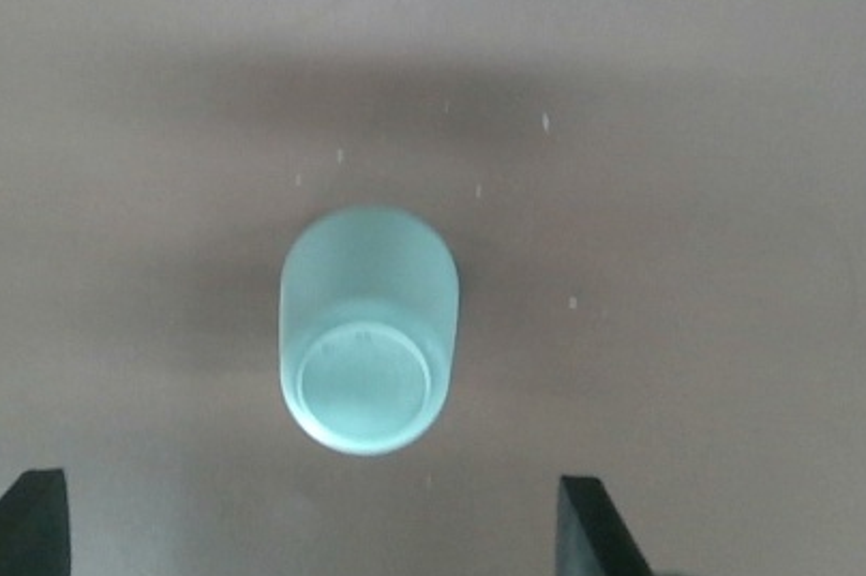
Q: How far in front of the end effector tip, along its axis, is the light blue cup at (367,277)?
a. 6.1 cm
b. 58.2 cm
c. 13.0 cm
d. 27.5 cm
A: c
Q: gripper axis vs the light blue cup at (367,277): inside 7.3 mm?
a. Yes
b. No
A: b
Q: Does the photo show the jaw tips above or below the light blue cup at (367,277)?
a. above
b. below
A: b
